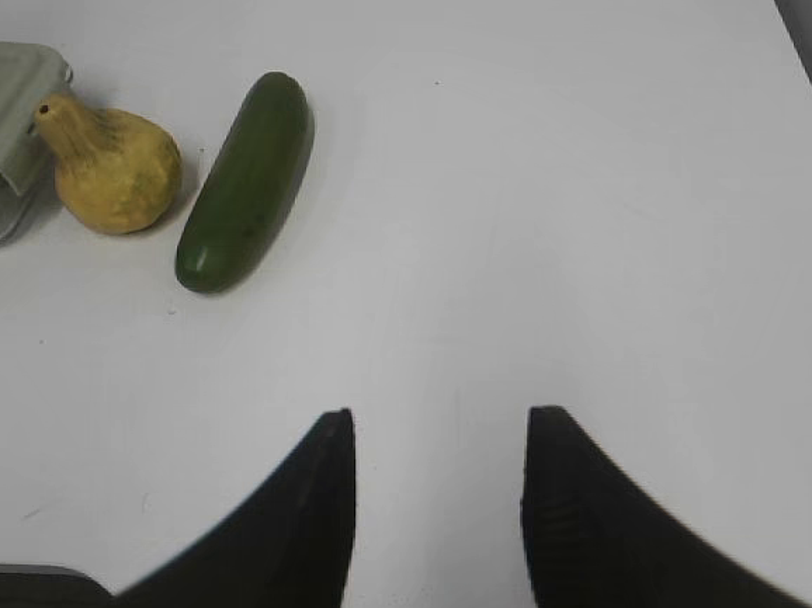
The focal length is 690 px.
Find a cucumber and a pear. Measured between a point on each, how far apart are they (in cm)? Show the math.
Cucumber: pixel (246, 179), depth ≈ 41.7 cm
Pear: pixel (117, 163), depth ≈ 39.6 cm
Difference in the image plane ≈ 6.7 cm
Depth difference = 41.7 - 39.6 = 2.1 cm
Straight-line distance = sqrt(difference in the image plane^2 + depth difference^2) = sqrt(6.7^2 + 2.1^2) = 7.0 cm
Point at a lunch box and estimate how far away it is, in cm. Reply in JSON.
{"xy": [16, 97], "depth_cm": 41.6}
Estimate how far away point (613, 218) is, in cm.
44.8
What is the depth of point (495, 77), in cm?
53.0
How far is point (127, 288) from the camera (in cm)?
41.2
